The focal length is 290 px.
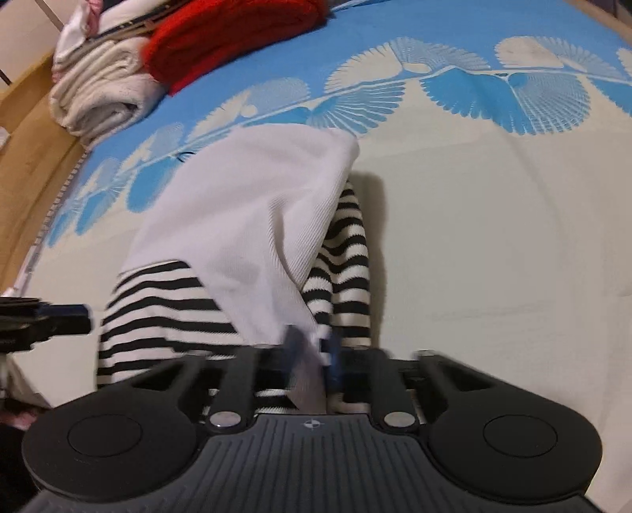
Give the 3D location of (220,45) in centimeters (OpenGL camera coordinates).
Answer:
(-27.8, 66.0, -68.1)

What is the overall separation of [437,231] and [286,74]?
0.49 meters

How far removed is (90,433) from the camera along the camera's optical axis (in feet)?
0.14

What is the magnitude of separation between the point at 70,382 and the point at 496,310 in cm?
57.8

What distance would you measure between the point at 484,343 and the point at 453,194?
0.440 feet

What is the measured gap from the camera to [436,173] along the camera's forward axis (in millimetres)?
258

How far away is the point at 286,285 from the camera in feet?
0.51

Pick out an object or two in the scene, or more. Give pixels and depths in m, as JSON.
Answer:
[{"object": "red knit", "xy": [233, 39], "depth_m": 0.664}]

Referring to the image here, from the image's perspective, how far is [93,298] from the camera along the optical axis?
0.41 m

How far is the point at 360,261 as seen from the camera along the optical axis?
7.25 inches

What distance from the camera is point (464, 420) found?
5.2 centimetres

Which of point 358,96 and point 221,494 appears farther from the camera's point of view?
point 358,96

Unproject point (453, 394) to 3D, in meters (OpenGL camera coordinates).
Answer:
(0.035, -0.032, -0.063)

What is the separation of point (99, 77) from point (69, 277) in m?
0.80

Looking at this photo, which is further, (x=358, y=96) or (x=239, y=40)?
(x=239, y=40)

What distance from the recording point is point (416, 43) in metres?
0.41

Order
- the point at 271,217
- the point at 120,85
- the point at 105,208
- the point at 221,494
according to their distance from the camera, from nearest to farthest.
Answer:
the point at 221,494, the point at 271,217, the point at 105,208, the point at 120,85

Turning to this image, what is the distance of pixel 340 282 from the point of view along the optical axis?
0.580ft
